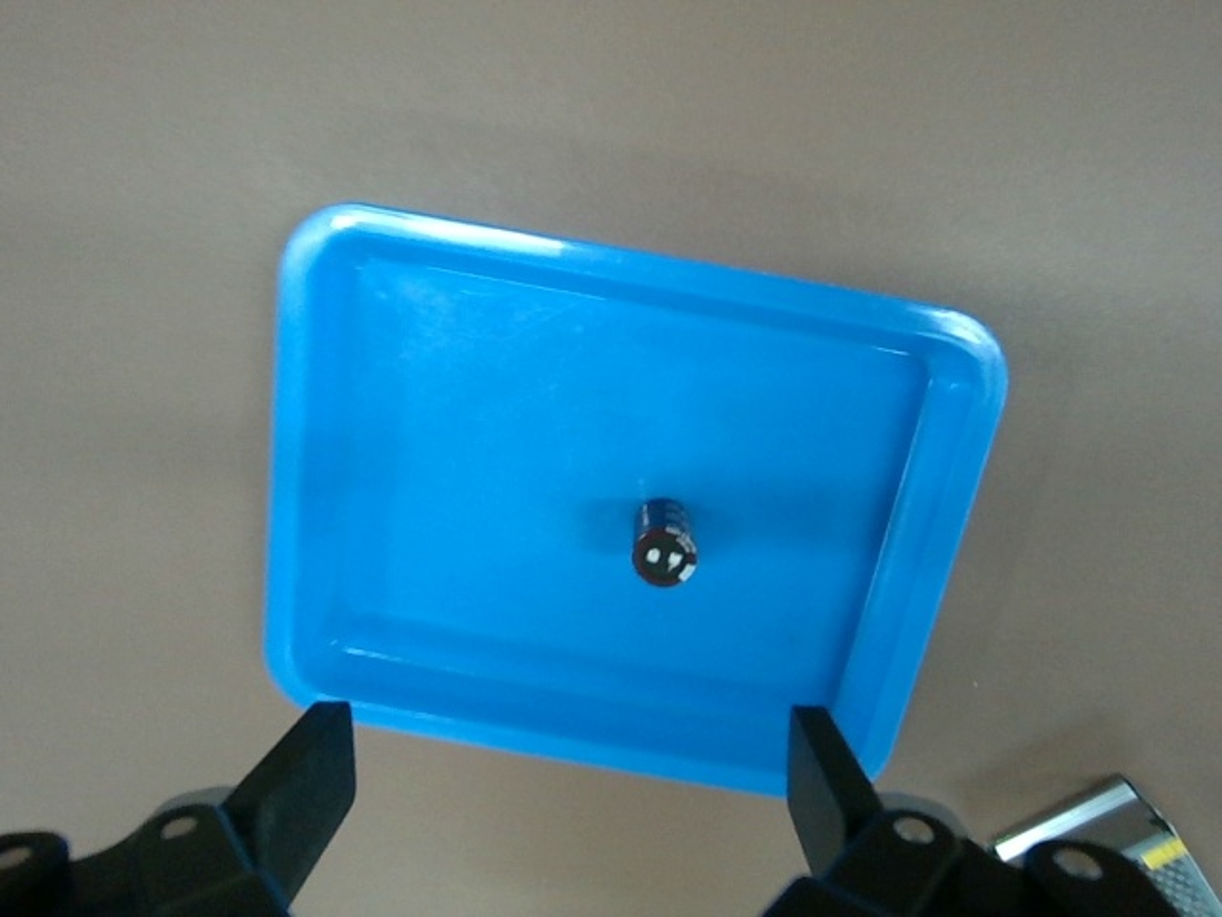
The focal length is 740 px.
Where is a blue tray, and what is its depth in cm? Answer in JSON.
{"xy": [489, 390], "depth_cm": 37.2}
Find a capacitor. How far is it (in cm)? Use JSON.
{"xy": [663, 545], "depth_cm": 33.9}
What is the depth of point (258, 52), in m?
0.333
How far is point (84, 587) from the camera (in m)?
0.408
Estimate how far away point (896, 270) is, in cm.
35.3
